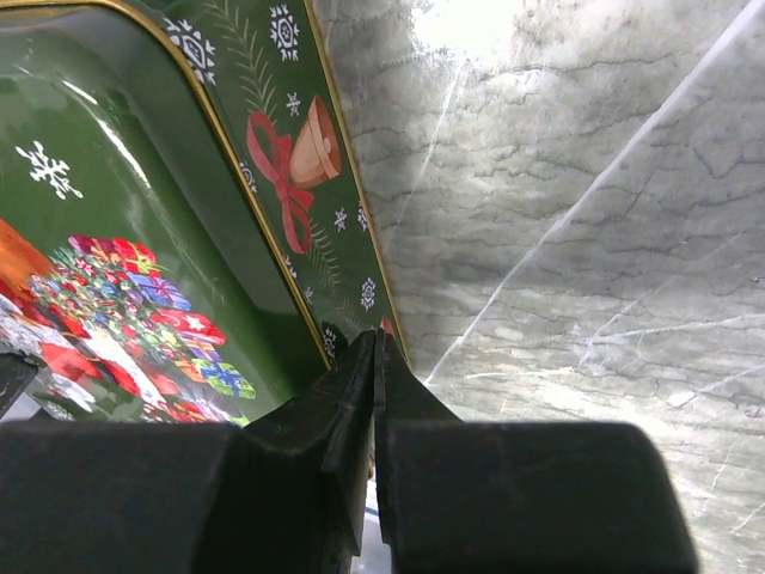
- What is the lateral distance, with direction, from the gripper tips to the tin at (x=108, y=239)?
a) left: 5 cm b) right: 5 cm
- a
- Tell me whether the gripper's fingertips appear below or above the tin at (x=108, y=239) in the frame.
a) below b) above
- a
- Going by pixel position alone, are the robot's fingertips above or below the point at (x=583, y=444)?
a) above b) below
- a
